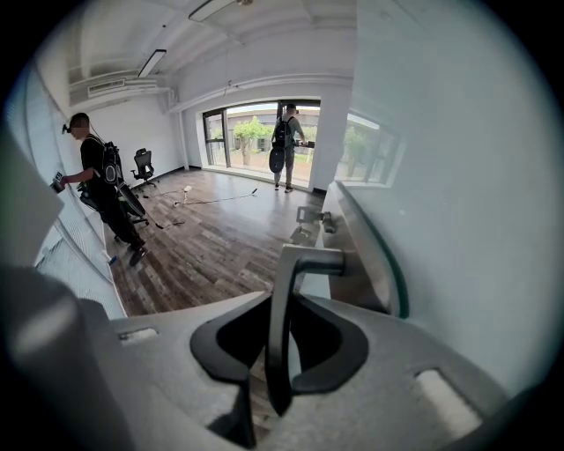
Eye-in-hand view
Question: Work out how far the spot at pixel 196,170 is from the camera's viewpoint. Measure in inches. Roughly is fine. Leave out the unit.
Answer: 145

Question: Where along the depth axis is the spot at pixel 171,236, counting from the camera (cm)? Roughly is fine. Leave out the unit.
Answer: 146

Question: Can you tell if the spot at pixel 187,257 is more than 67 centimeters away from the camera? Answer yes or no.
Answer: Yes.

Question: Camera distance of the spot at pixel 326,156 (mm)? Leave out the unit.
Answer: 2146

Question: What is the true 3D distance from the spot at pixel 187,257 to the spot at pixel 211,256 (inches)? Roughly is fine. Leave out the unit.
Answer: 12

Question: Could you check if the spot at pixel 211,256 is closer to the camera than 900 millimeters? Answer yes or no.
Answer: No.

